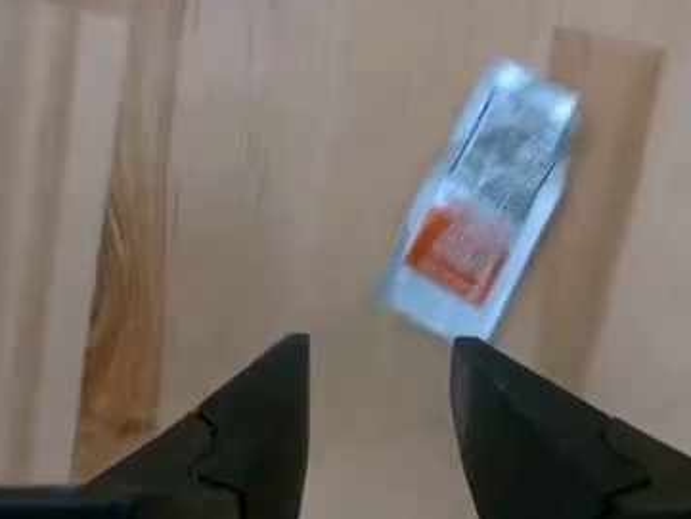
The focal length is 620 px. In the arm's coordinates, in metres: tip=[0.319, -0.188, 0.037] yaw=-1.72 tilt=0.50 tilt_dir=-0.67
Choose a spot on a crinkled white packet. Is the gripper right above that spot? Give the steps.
Crinkled white packet: pixel (483, 226)
Spot straight below the gripper: (344, 365)
Offset right in the image ≈ 0.031 m
Offset up in the image ≈ 0.031 m
Image right, in the arm's axes = (cos(yaw), sin(yaw)) = (cos(-1.72), sin(-1.72)) = (-0.149, -0.989)
Image up, in the arm's axes = (-sin(yaw), cos(yaw)) = (0.989, -0.149)
Move = offset right × image right + offset up × image up = 0.031 × (-0.149, -0.989) + 0.031 × (0.989, -0.149) = (0.026, -0.035) m
Target = tip + move = (0.319, -0.188) + (0.026, -0.035) = (0.345, -0.223) m
Length of the move = √(0.026² + (-0.035)²) = 0.044 m
Lined up (within 0.02 m)? 0.044 ≥ 0.02, so no
